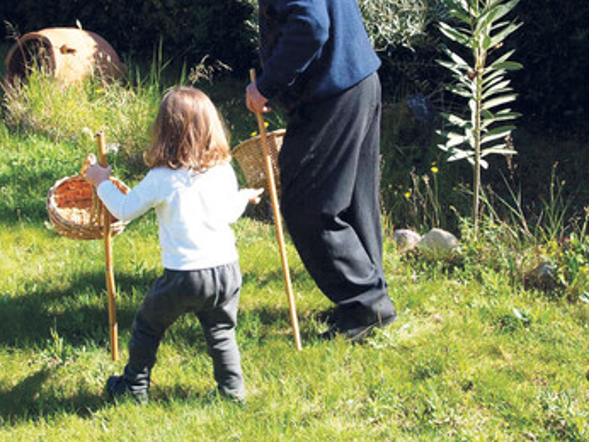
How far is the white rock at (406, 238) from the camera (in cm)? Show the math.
Opposite edges: (392, 239), (421, 239)
Actual span ≈ 16.5 cm
Apparent span = 421 − 392 = 29 px
Focal length ≈ 840 px
Depth = focal length × actual span ÷ apparent span = 840 × 16.5 ÷ 29 = 477.9 cm
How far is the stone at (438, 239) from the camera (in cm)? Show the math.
Opposite edges: (418, 242), (458, 242)
Actual span ≈ 22.1 cm
Apparent span = 458 − 418 = 40 px
Depth = focal length × actual span ÷ apparent span = 840 × 22.1 ÷ 40 = 464.1 cm
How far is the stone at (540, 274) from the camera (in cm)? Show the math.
Opposite edges: (522, 281), (563, 281)
Actual span ≈ 21.4 cm
Apparent span = 563 − 522 = 41 px
Depth = focal length × actual span ÷ apparent span = 840 × 21.4 ÷ 41 = 438.4 cm
